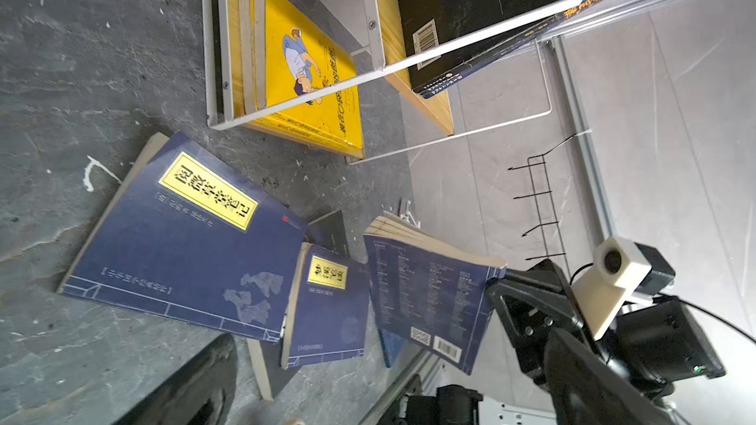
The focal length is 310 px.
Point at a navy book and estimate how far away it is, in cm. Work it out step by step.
Pixel: (191, 249)
Edge pixels: (107, 210), (297, 256)
Size in pixels = √((297 − 107)² + (256 − 210)²) = 195 px
Physical size ≈ 18.4 cm
Depth = focal length × physical size ÷ size in pixels = 310 × 18.4 ÷ 195 = 29.3 cm
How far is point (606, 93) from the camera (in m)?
0.820
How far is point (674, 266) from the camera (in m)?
0.723
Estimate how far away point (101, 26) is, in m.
0.260
